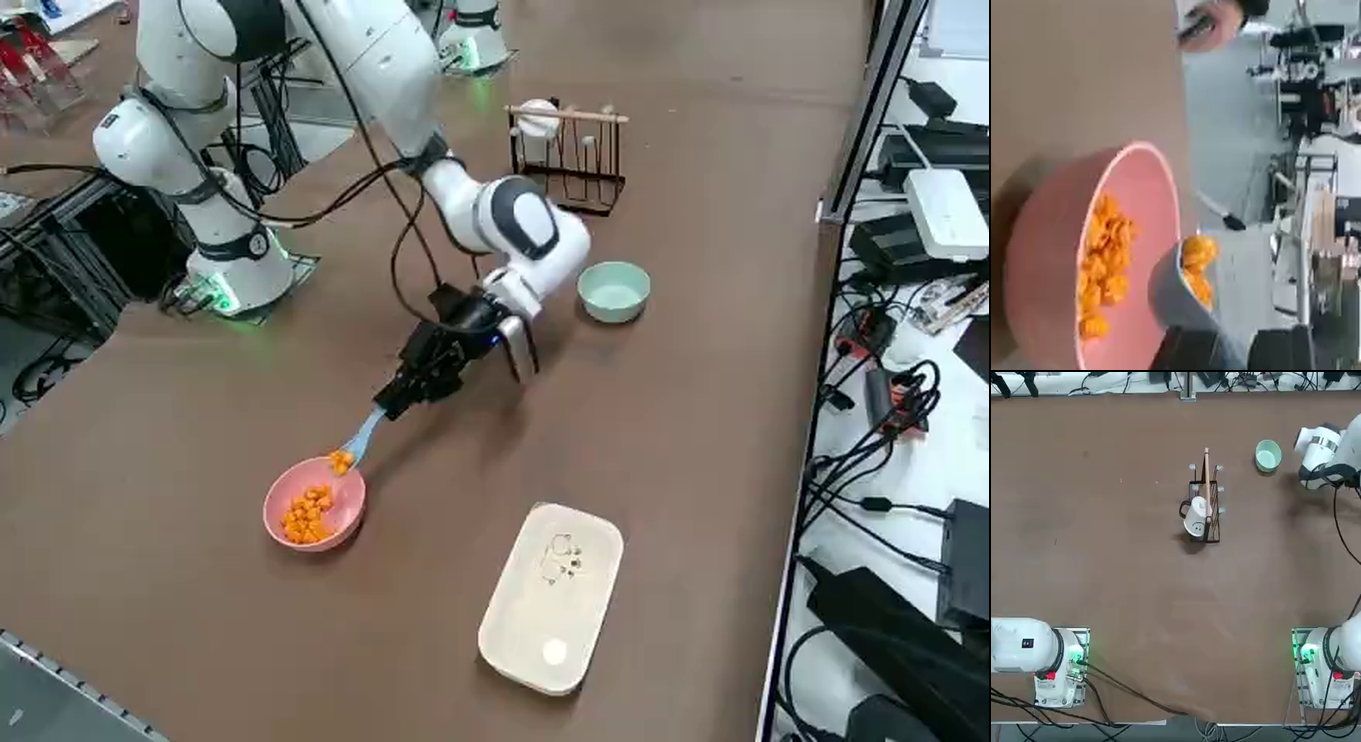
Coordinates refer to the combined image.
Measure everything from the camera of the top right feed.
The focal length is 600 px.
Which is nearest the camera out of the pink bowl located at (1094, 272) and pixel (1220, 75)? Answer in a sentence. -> Looking at the pink bowl located at (1094, 272) and pixel (1220, 75), what sits nearer the lens is the pink bowl located at (1094, 272).
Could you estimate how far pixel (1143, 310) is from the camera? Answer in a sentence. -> The range from the camera to pixel (1143, 310) is 37.2 centimeters.
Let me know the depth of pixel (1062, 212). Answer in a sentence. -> Pixel (1062, 212) is at a depth of 27.3 centimeters.
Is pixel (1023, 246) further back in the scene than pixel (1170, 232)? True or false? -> False
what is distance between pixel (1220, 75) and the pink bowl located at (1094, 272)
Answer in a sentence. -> From pixel (1220, 75) to the pink bowl located at (1094, 272) it is 393.7 centimeters.
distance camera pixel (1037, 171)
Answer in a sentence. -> The depth at pixel (1037, 171) is 33.4 centimeters.
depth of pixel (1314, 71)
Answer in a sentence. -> From where the picture was taken, pixel (1314, 71) is about 223.5 centimeters away.
